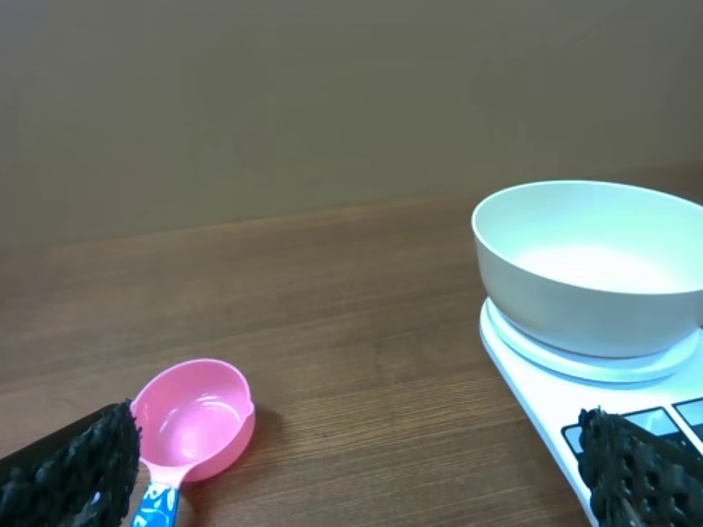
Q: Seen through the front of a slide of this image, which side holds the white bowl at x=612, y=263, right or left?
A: right
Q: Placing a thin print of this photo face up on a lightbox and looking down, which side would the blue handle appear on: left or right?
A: left
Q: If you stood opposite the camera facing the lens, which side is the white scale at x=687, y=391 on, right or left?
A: left
